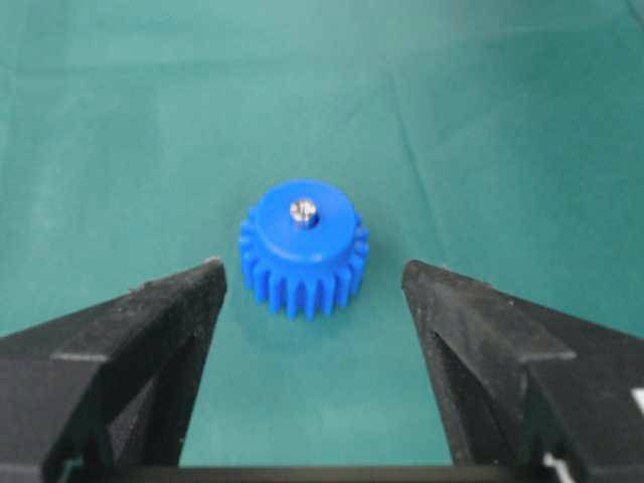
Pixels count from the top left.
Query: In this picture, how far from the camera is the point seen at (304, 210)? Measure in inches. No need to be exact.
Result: Roughly 12 inches.
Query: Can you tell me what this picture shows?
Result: A blue toothed gear with a small metallic piece at its center sits on a green surface, with two dark gripper fingers reaching in from the bottom corners.
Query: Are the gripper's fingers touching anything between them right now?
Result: No, they're open.
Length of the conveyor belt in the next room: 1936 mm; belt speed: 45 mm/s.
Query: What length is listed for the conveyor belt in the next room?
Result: The conveyor belt's listed length is 1936 mm.
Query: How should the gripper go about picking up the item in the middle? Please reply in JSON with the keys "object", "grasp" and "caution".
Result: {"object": "blue gear", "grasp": "center the open fingers on either side and close them evenly on the toothed rim", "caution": "squeeze gently to avoid damaging the teeth, and check whether it is fixed in place before lifting"}
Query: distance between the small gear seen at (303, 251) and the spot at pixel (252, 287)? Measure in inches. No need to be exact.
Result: Roughly 2 inches.
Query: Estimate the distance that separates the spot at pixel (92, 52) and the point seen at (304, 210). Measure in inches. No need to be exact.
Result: Roughly 9 inches.
